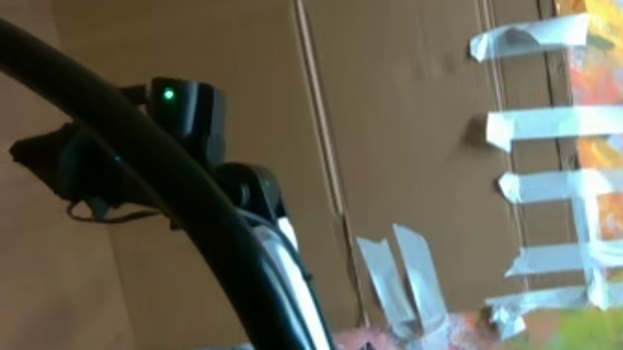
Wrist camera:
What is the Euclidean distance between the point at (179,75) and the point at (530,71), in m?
0.601
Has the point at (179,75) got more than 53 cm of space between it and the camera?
Yes
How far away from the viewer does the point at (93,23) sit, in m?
1.073
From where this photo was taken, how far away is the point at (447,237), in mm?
1066
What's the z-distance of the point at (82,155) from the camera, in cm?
59.1
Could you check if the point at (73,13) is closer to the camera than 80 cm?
No
